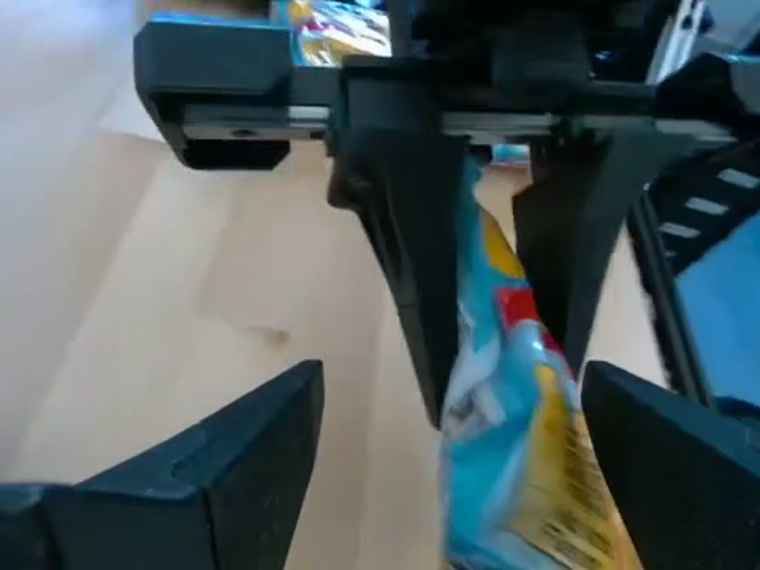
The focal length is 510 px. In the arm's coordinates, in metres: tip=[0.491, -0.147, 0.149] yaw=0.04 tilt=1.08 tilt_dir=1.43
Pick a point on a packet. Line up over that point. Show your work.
Packet: at (516, 428)
Going straight down, the gripper lands at: (324, 544)
Gap right in the image ≈ 0.013 m
Gap up in the image ≈ -0.010 m, after correcting for the viewing angle (in raw pixels, the point is above the landing spot)
Image right, in the arm's axes = (cos(yaw), sin(yaw)) = (cos(0.04), sin(0.04)) = (0.999, 0.040)
Image up, in the arm's axes = (-sin(yaw), cos(yaw)) = (-0.040, 0.999)
Move = gap right × image right + gap up × image up = 0.013 × (0.999, 0.040) + (-0.010) × (-0.040, 0.999) = (0.013, -0.009) m
Target = tip + move = (0.491, -0.147) + (0.013, -0.009) = (0.504, -0.156) m
Length of the move = √(0.013² + (-0.009)²) = 0.016 m
Lined up before moving (within 0.02 m)? 0.016 < 0.02, so yes
